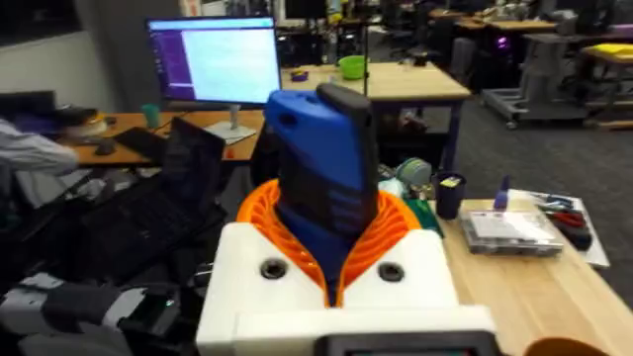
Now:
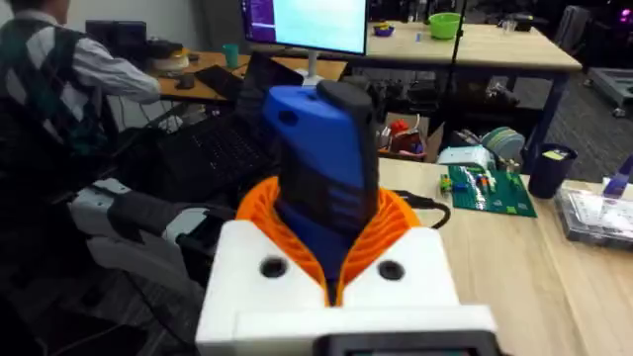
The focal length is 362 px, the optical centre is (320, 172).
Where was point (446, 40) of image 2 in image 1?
[356, 79]
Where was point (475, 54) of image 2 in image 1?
[383, 91]
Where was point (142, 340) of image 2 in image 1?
out of view
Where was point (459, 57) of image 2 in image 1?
[370, 95]
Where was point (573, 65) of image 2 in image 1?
[463, 94]
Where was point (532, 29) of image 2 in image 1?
[428, 63]
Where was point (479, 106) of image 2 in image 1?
[394, 136]
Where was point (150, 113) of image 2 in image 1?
[67, 179]
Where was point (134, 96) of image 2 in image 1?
[48, 170]
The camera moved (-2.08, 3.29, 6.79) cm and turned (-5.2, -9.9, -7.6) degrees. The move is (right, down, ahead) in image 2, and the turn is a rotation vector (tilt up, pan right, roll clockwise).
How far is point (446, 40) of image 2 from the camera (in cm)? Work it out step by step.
Same point in image 1: (356, 79)
Lens distortion: small
Without the rotation = (356, 79) rotated by (5.2, 9.9, 7.6) degrees = (438, 49)
Disparity in y = 49 − 40 = 9 px, too small to triangulate
Depth by eye ≈ 200.7 cm
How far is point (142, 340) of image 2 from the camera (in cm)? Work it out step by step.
Same point in image 1: out of view, so can't triangulate
Depth by eye ≈ 121.8 cm
